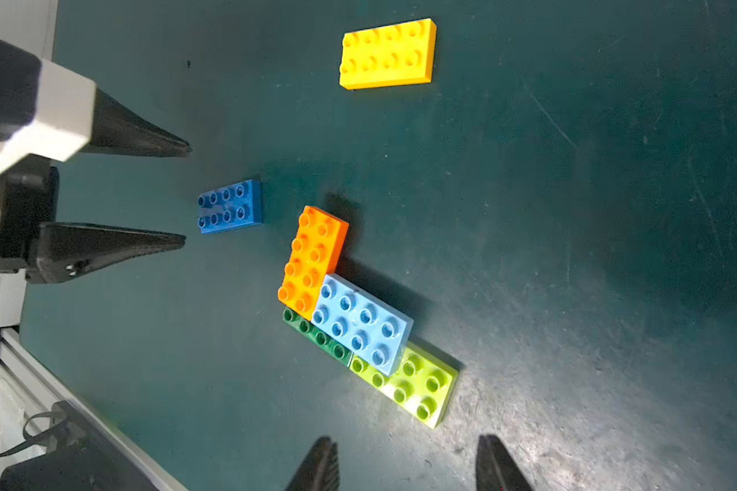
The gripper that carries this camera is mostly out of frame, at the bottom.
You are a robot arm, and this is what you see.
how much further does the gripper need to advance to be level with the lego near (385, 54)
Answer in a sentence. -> Along the tool axis, the lego near (385, 54) sits beyond the tool tip by 8.1 inches.
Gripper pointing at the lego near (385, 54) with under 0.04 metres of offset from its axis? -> no
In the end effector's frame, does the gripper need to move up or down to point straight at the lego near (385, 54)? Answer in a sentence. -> For pointing at the lego near (385, 54), the required vertical shift in the gripper's frame is up.
